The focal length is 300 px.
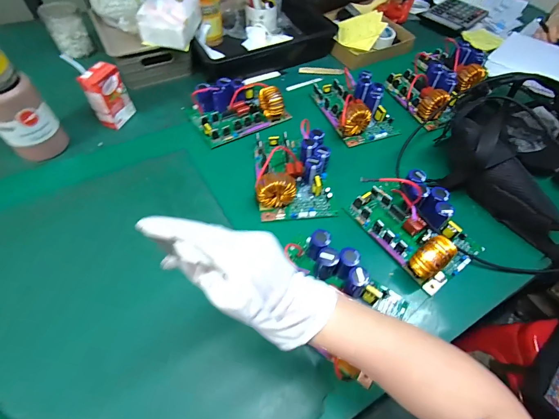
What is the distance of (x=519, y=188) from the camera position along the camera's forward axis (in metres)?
0.498

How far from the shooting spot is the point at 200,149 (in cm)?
59.9

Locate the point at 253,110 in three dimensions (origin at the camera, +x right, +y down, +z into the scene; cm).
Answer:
(-5.6, -21.2, 63.9)

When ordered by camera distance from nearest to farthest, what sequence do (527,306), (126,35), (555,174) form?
(555,174), (126,35), (527,306)

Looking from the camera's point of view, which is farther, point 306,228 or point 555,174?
point 555,174

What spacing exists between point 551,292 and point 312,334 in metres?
1.112

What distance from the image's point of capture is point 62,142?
0.576m

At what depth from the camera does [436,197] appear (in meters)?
0.490

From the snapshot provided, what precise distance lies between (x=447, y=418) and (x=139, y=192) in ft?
1.691

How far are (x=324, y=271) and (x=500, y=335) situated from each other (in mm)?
592

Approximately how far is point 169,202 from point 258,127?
24.0 centimetres

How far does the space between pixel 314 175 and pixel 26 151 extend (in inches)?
20.36

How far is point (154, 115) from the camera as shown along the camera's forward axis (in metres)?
0.653

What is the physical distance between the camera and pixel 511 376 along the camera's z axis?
26.30 inches

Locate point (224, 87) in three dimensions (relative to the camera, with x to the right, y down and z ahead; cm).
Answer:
(-11.5, -25.8, 63.0)

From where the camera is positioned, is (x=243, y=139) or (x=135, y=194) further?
(x=243, y=139)

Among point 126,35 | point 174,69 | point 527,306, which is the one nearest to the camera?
point 126,35

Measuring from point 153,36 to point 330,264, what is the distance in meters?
0.588

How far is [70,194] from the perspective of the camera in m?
0.507

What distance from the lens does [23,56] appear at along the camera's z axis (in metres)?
0.678

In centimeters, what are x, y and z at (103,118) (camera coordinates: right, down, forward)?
(-35.0, -18.2, 59.7)

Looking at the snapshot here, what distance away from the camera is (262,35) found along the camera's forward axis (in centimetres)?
78.0

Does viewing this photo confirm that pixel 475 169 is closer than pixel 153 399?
No
